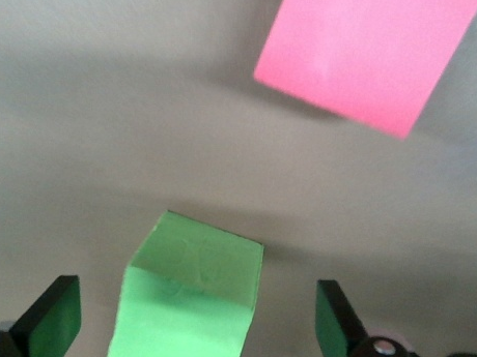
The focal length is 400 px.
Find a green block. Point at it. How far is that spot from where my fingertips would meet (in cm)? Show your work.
Where the fingertips would meet: at (198, 299), depth ~ 16.4 cm
Green block: at (192, 277), depth ~ 17.9 cm
Ahead = object depth - fingertip depth = 17.9 - 16.4 = 1.5 cm
Right of the fingertips ~ -0.4 cm
Down from the fingertips ~ -0.4 cm
Straight-line distance = sqrt(ahead**2 + right**2 + down**2) = sqrt(1.5**2 + (-0.4)**2 + (-0.4)**2) = 1.6 cm
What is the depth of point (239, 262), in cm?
20.2
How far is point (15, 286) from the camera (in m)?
0.26
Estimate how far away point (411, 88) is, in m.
0.14
